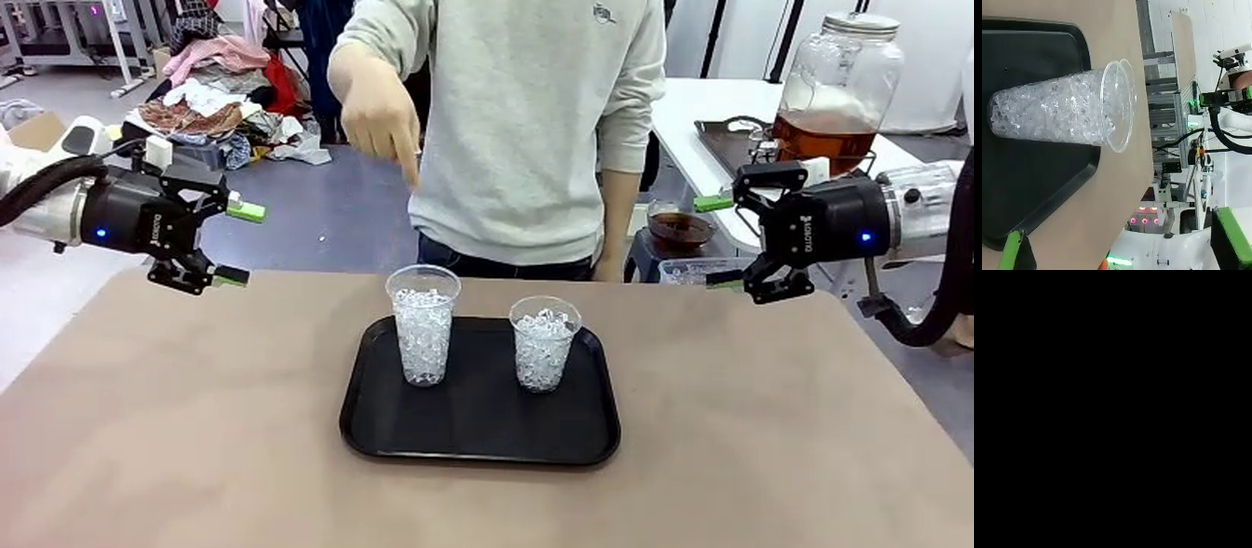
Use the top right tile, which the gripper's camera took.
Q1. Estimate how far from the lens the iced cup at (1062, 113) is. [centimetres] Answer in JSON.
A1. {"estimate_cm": 31.5}

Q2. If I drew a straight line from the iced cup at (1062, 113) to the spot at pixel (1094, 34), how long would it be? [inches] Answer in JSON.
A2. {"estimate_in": 14.9}

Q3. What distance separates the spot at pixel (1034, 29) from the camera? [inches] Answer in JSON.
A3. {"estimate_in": 17.4}

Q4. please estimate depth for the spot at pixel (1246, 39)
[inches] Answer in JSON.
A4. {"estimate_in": 153.9}

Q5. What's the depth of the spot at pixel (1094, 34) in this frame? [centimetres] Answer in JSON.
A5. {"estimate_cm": 64.8}

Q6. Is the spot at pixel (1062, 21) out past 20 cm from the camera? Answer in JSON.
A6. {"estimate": true}

